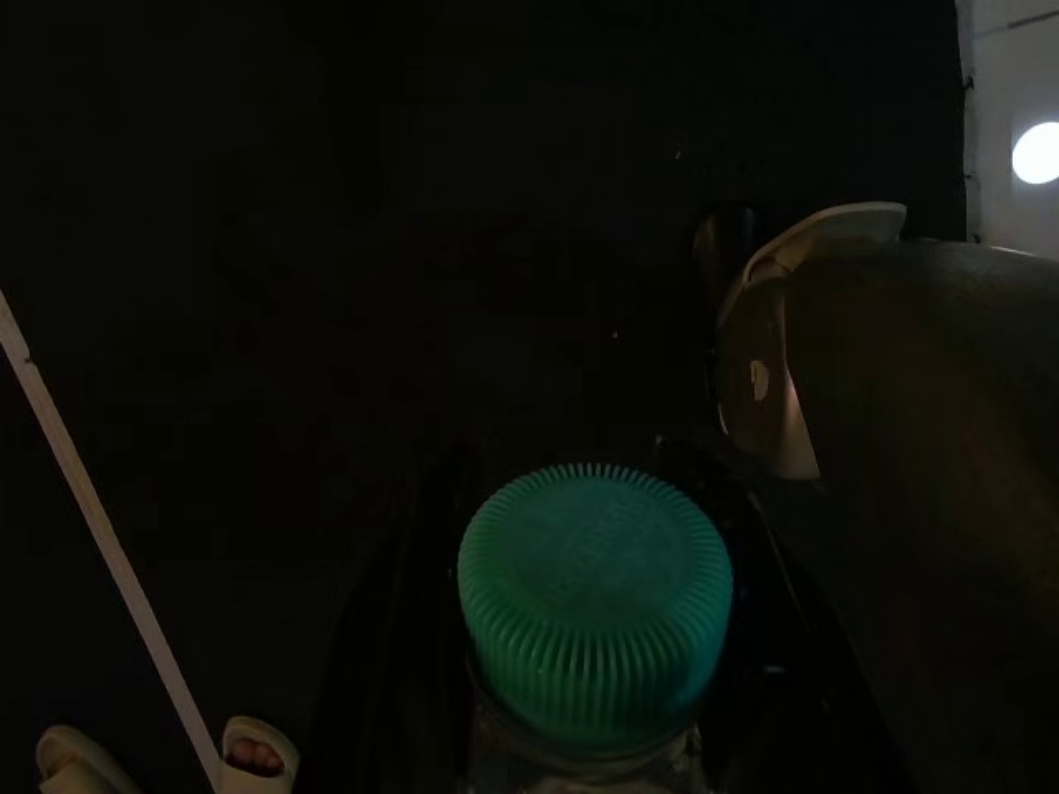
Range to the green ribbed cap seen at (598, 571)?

6.7 cm

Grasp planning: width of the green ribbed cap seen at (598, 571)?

2.7 cm

